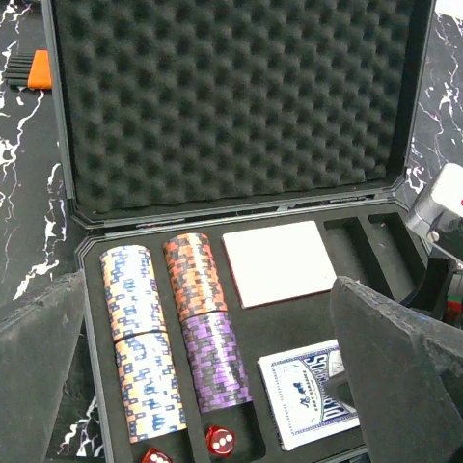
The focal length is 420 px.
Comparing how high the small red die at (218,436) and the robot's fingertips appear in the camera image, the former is lower.
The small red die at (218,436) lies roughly 19.4 cm from the fingertips.
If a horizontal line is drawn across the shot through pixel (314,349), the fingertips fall above it.
